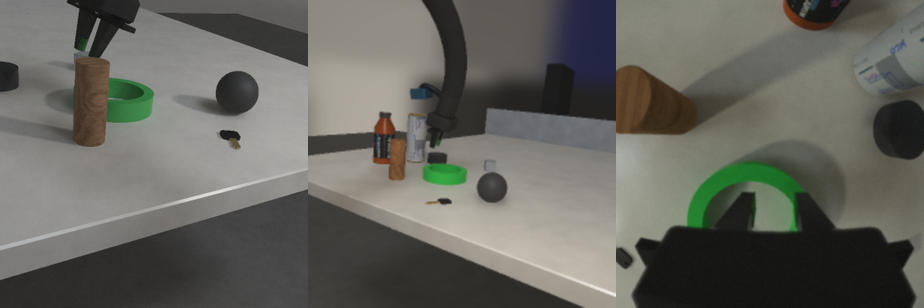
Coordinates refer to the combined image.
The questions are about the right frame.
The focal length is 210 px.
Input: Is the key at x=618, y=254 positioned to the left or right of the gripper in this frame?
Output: left
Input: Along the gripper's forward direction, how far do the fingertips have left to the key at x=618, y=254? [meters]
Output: 0.020 m
